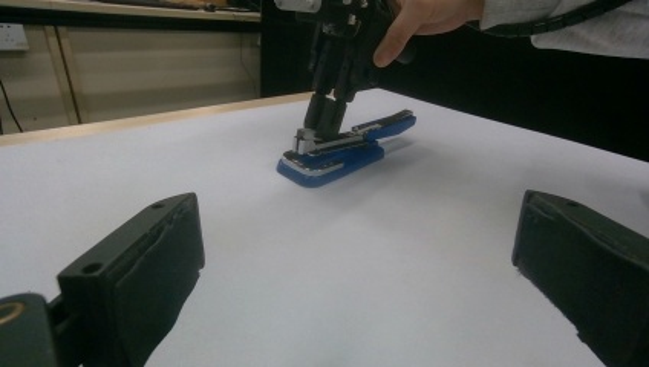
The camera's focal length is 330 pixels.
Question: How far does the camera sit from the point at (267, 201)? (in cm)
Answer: About 29.4 centimetres.

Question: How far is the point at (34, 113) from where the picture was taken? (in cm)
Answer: Somewhere near 125.6 centimetres.

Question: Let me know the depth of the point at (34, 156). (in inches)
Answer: About 12.5 inches from the camera.

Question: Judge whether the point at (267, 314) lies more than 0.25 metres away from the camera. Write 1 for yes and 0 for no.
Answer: 0

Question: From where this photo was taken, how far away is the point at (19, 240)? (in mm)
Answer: It's roughly 219 millimetres from the lens.

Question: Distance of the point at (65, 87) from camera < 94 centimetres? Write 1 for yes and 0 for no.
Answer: 0

